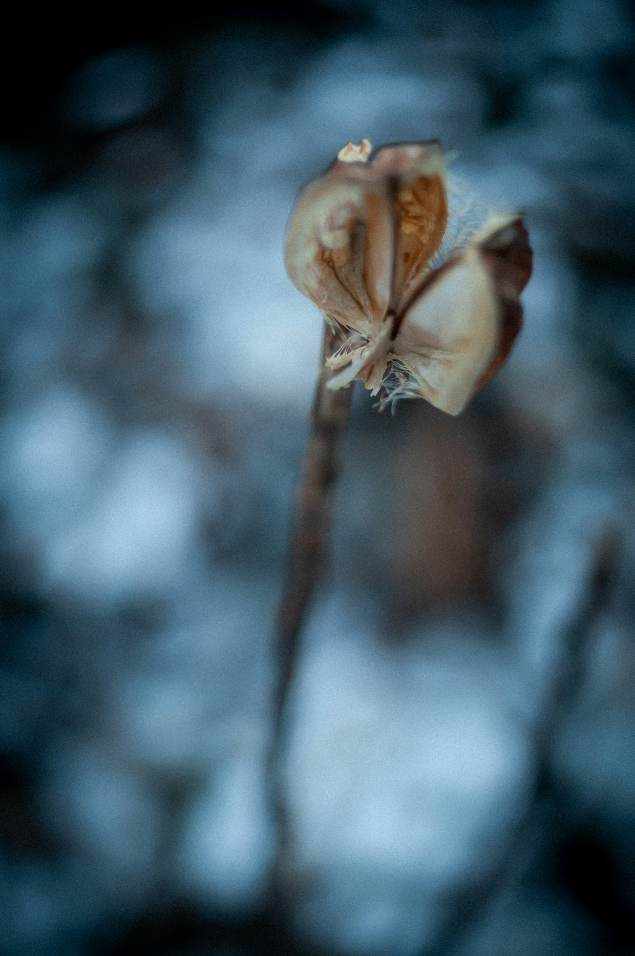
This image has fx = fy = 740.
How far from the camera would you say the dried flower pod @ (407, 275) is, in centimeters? About 6.4 cm
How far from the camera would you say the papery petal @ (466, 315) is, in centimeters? About 5.7 cm
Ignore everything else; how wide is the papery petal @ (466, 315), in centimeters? About 0.8 cm
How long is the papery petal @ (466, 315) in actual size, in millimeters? About 16 mm
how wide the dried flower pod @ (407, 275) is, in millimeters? About 22 mm
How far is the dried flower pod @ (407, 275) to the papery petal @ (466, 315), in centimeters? About 0.9 cm
